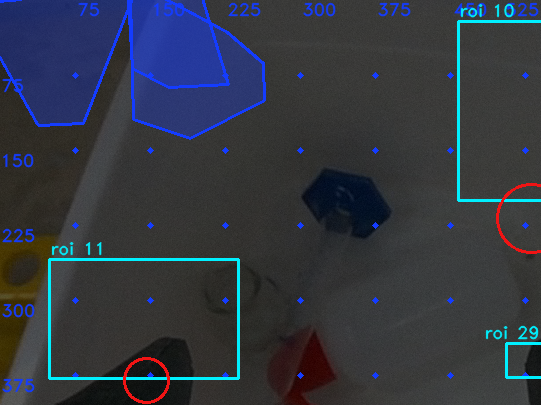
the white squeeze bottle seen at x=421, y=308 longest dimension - 113 millimetres.
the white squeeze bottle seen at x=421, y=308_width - 66 millimetres.
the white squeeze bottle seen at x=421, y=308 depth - 430 millimetres.
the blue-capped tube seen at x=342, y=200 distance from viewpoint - 470 millimetres.
